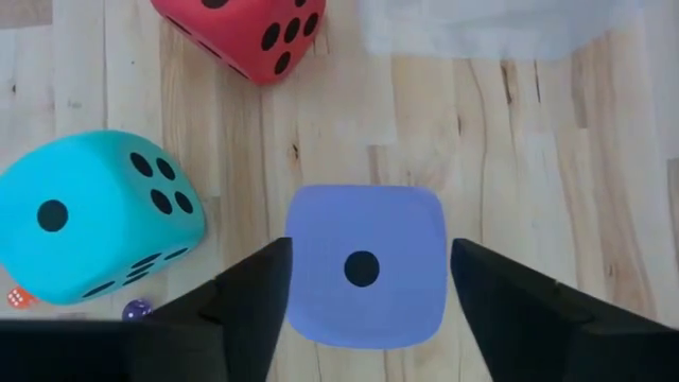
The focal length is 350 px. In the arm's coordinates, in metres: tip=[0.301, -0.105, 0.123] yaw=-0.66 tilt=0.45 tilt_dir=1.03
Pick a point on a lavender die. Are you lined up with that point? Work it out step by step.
Lavender die: pixel (365, 264)
Where the gripper would land: (370, 242)
Error right in the picture ≈ -0.002 m
Error up in the picture ≈ -0.010 m
Picture right, in the arm's axes = (cos(yaw), sin(yaw)) = (cos(-0.66), sin(-0.66)) = (0.790, -0.613)
Picture up, in the arm's axes = (-sin(yaw), cos(yaw)) = (0.613, 0.790)
Move = error right · picture right + error up · picture up = -0.002 · (0.790, -0.613) + (-0.010) · (0.613, 0.790) = (-0.008, -0.007) m
Target = tip + move = (0.301, -0.105) + (-0.008, -0.007) = (0.293, -0.112) m
Length of the move = √((-0.008)² + (-0.007)²) = 0.011 m
Lined up (within 0.02 m)? 0.011 < 0.02, so yes
